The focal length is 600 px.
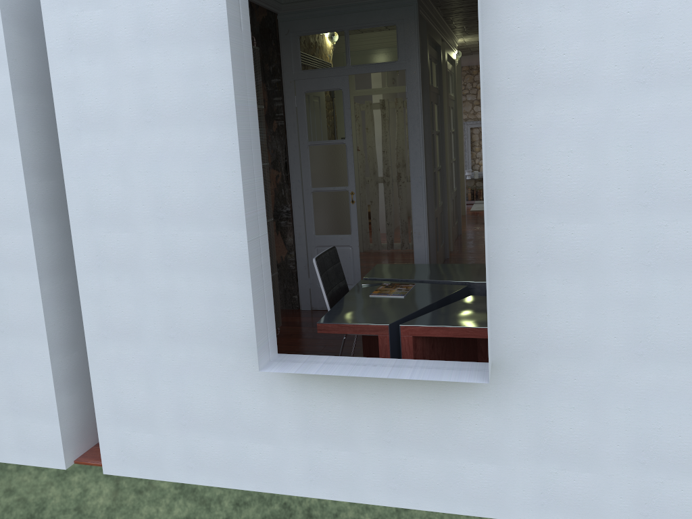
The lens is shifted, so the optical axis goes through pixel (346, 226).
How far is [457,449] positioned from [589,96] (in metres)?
1.53

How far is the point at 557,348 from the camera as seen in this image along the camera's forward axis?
237 cm

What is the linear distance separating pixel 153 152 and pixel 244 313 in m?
0.84

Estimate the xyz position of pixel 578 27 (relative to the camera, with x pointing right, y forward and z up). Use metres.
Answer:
(0.84, 2.17, 0.72)

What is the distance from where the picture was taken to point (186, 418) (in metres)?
2.92

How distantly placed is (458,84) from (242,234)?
368 inches

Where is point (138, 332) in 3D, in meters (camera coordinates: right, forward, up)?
(-1.01, 2.91, -0.52)

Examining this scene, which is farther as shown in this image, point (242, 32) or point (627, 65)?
point (242, 32)

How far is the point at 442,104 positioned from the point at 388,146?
41.5 inches

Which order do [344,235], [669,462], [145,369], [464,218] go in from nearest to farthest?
1. [669,462]
2. [145,369]
3. [344,235]
4. [464,218]

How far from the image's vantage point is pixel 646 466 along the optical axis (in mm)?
2351

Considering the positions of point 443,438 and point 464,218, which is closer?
point 443,438

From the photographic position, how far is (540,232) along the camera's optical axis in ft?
7.61

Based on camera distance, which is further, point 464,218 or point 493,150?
point 464,218

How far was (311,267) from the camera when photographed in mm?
5730

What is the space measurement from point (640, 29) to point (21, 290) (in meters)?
3.05

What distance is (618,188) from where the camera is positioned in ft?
7.28

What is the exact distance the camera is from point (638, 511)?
239 centimetres

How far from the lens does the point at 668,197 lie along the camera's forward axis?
2178 millimetres

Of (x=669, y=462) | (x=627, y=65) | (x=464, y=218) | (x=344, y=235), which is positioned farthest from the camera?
(x=464, y=218)

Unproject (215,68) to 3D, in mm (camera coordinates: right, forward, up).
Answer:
(-561, 2583, 680)

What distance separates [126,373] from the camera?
9.75ft

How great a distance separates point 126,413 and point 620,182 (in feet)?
8.27
